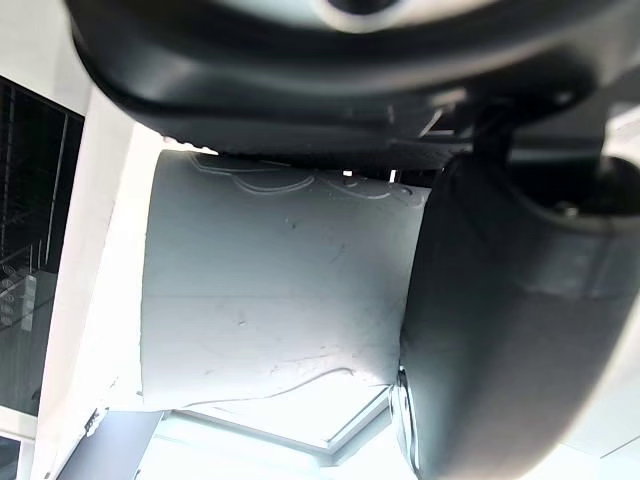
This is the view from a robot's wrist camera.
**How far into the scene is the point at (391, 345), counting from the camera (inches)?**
about 2.8in

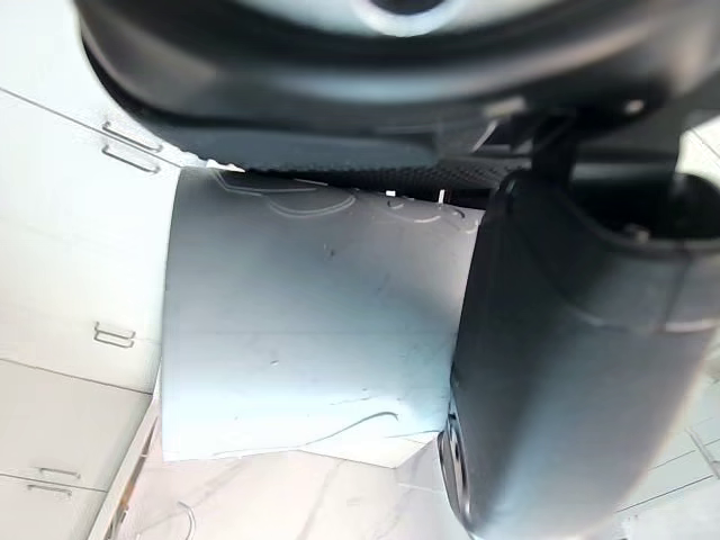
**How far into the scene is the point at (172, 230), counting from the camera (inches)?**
about 2.7in

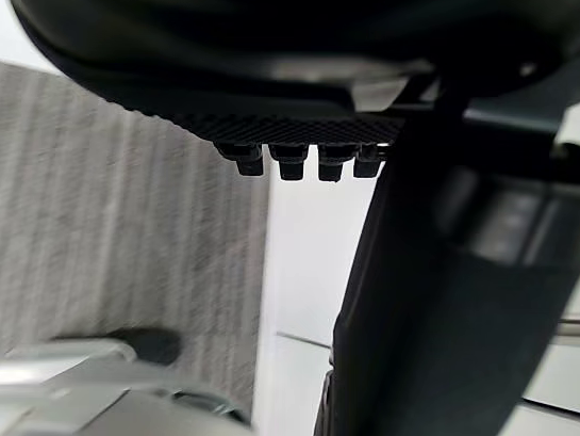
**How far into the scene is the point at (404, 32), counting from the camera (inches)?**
about 1.8in

